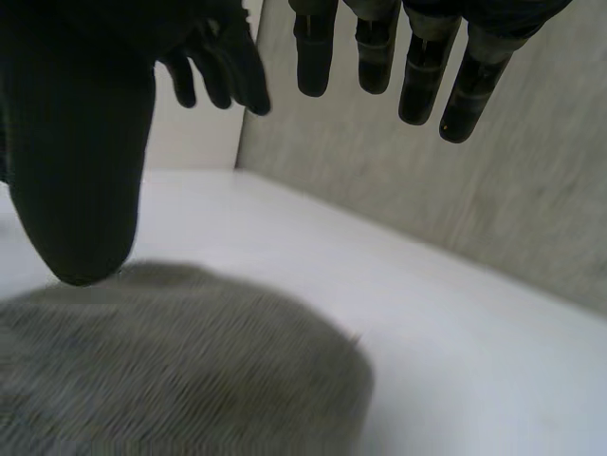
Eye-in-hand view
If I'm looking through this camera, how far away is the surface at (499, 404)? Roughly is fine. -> Approx. 31 centimetres.
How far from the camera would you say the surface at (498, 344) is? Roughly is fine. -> Approx. 40 centimetres.
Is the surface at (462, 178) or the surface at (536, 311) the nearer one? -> The surface at (536, 311).
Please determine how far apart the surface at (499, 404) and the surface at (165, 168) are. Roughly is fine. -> Approx. 73 centimetres.
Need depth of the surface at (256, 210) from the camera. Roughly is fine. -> Approx. 70 centimetres.
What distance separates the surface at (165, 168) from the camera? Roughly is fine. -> Approx. 81 centimetres.
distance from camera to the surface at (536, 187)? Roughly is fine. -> Approx. 58 centimetres.
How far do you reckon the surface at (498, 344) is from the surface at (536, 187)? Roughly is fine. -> Approx. 30 centimetres.
